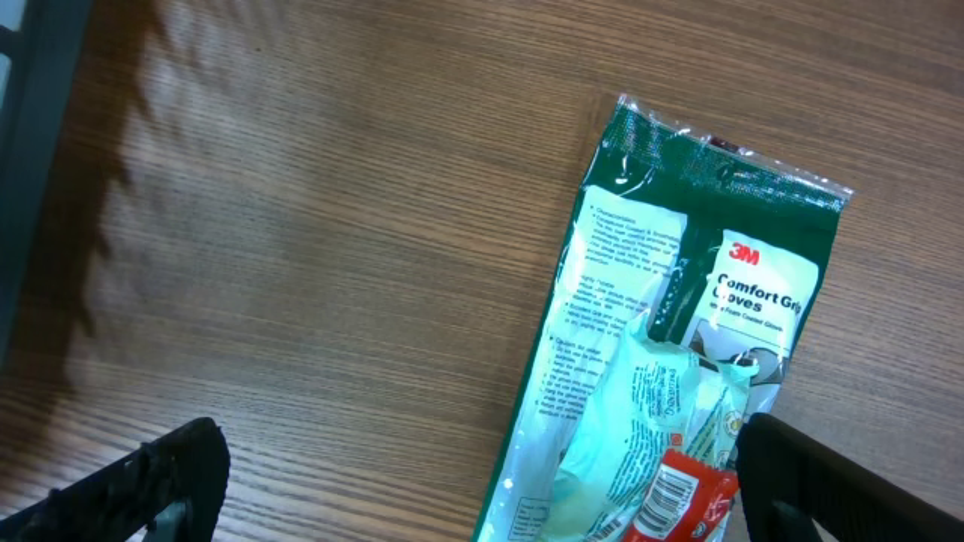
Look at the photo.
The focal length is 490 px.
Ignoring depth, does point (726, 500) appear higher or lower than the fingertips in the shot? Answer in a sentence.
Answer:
Point (726, 500) is lower in the shot.
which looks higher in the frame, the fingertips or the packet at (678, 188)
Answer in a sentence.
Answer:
In the frame, the packet at (678, 188) appears higher than the fingertips.
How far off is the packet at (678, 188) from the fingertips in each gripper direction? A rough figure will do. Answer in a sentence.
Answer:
In gripper coordinates, the offset from the fingertips to the packet at (678, 188) is 0.10 m to the right, 0.00 m up and 0.17 m forward.
